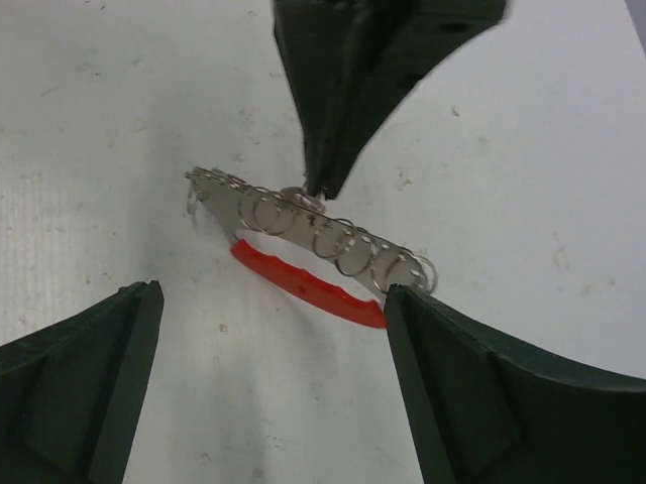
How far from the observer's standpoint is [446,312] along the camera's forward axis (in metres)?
0.12

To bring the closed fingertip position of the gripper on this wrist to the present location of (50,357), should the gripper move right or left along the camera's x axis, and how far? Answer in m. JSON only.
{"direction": "left", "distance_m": 0.034}

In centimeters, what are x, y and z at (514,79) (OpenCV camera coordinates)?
(18.7, -16.1, 44.8)

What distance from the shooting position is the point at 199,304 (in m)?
0.28

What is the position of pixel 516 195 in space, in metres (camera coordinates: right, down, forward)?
(0.170, -0.042, 0.404)

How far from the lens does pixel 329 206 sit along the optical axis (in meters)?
0.33

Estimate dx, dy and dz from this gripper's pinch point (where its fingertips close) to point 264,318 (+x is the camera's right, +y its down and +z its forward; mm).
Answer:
(-22, 33, 144)

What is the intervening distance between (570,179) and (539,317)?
0.15 m

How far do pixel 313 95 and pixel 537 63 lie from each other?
411mm

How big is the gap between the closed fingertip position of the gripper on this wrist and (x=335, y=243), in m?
0.07

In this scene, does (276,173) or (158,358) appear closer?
(158,358)

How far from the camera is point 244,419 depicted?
0.886ft

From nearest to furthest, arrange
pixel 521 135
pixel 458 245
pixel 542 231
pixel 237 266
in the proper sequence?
pixel 237 266, pixel 458 245, pixel 542 231, pixel 521 135

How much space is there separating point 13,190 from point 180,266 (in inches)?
4.53

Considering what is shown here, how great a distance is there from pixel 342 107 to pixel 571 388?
11.7 centimetres

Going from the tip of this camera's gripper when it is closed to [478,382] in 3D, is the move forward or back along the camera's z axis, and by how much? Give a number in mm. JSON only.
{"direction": "back", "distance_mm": 61}

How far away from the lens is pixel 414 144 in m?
0.38

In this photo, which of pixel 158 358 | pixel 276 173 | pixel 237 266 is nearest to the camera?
pixel 158 358

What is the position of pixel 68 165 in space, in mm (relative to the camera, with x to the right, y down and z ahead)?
(-168, -50, 274)

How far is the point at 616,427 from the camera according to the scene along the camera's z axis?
2.15 inches

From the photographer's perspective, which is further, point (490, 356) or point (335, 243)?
point (335, 243)

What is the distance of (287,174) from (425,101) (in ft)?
0.51

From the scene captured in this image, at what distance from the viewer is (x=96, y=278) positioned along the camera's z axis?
261mm

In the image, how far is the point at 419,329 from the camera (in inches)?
4.81

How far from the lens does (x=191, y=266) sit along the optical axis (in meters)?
0.28

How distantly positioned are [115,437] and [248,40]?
0.33 m

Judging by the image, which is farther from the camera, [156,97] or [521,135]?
[521,135]
